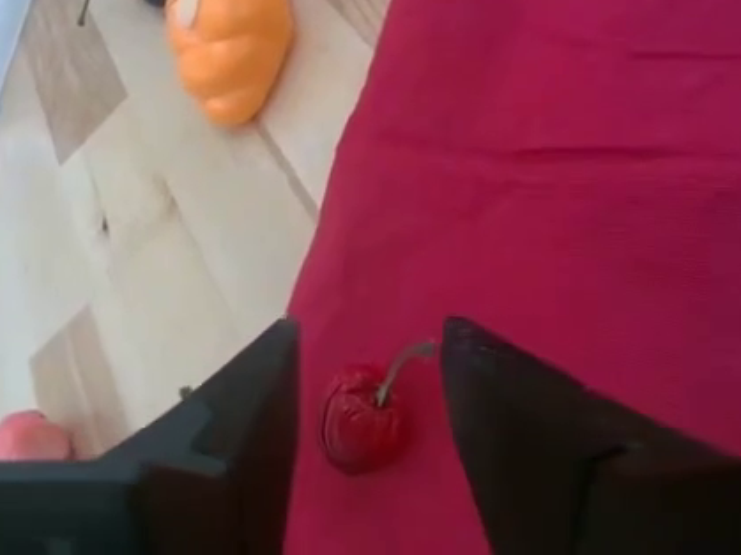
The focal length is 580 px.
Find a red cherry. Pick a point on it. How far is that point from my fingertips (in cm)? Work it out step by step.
Where the fingertips would meet: at (373, 338), depth ≈ 10.9 cm
Red cherry: at (358, 419), depth ≈ 13.7 cm
Forward = object depth − fingertip depth = 13.7 − 10.9 = 2.8 cm
Right of the fingertips ≈ -0.1 cm
Down from the fingertips ≈ 2.4 cm
Straight-line distance = √(forward² + right² + down²) = √(2.8² + (-0.1)² + 2.4²) = 3.7 cm
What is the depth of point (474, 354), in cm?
8.8
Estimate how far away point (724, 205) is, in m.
0.118
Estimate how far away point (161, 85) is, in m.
0.237
